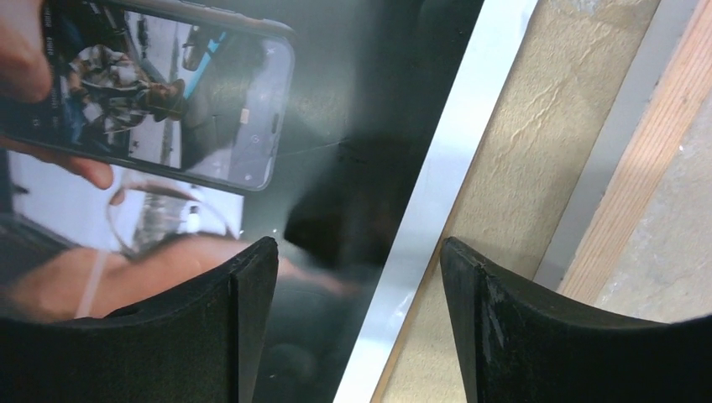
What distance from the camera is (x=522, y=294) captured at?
3.43 inches

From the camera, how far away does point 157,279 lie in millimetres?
179

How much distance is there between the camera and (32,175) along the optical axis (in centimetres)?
17.1

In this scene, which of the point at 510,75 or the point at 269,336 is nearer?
the point at 510,75

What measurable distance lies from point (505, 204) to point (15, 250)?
0.241 m

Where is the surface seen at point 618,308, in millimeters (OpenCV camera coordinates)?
(108, 43, 153)

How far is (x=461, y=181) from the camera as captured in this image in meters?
0.144

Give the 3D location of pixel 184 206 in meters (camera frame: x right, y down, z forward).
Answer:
(-0.081, 0.000, 0.164)

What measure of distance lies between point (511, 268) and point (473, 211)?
1.20 inches

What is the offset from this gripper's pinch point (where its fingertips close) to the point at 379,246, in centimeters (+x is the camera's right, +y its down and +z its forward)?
(0.9, 0.1, 0.8)

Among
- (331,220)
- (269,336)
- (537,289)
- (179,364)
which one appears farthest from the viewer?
(269,336)

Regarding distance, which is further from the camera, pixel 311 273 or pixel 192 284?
pixel 311 273

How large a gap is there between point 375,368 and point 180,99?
0.151 metres

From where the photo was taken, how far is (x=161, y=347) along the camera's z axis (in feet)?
0.211

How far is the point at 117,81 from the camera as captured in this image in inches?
5.91

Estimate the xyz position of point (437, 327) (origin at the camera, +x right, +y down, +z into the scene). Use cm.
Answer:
(3.4, 5.5, 16.8)

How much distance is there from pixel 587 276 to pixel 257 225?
133 millimetres

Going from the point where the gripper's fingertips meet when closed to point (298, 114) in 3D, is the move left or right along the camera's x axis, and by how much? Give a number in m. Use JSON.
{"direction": "left", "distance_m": 0.024}

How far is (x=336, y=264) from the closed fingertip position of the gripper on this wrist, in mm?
20

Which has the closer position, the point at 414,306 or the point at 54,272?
the point at 414,306

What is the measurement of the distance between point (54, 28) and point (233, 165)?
0.296ft

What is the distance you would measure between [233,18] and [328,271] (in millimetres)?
109

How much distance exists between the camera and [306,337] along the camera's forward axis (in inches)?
6.99

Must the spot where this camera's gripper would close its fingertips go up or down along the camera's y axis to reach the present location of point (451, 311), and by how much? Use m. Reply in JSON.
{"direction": "down", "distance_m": 0.024}

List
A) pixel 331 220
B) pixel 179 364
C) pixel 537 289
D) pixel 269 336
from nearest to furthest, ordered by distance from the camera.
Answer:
pixel 179 364
pixel 537 289
pixel 331 220
pixel 269 336

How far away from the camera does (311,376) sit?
0.184m

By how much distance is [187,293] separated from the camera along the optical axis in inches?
3.47
